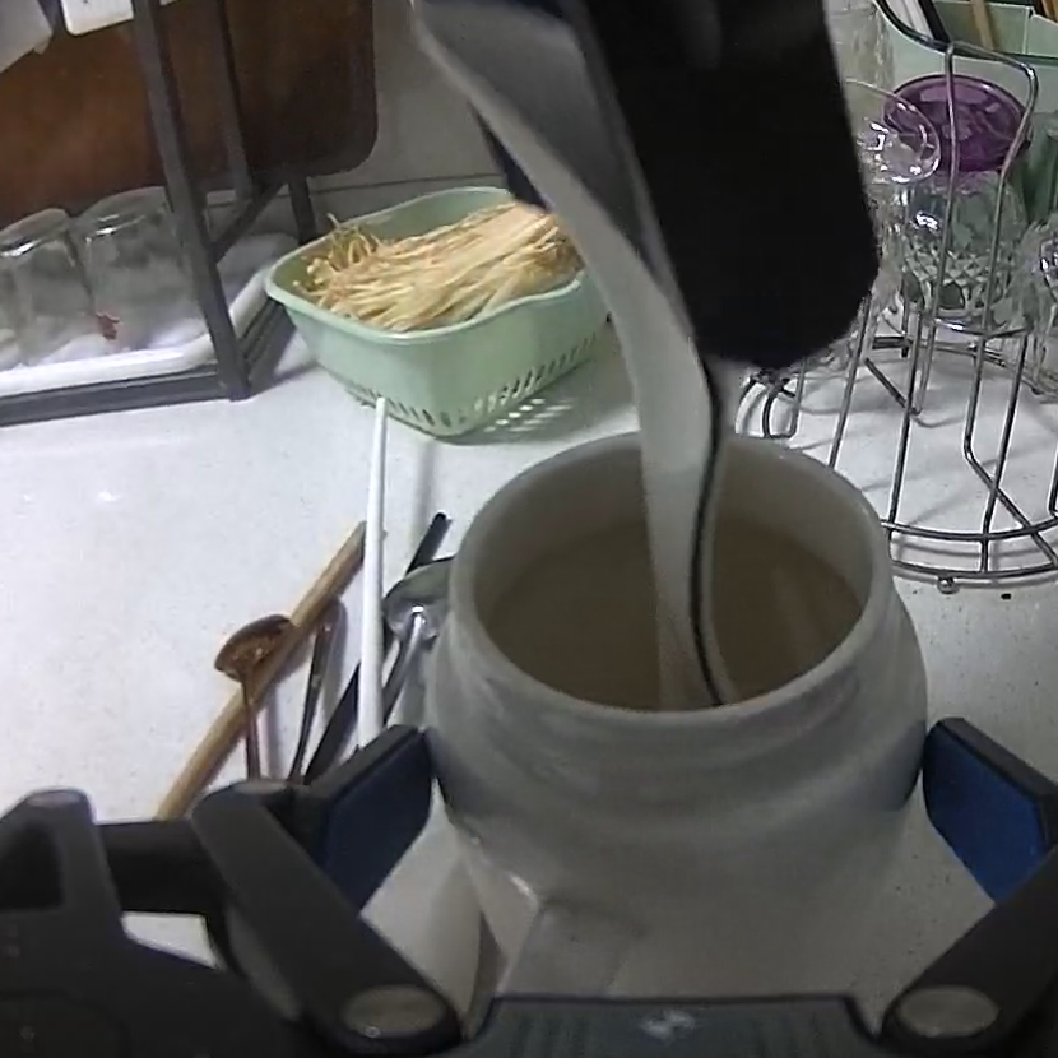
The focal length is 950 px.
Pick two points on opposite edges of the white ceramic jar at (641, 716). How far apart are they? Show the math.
True size ~ 7.1 cm
Endpoints: (429, 710), (924, 725)
Apparent size = sqrt((924 - 429)**2 + (725 - 710)**2) = 495 px
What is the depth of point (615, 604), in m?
0.159
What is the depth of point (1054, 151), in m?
0.325
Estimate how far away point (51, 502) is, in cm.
36.7
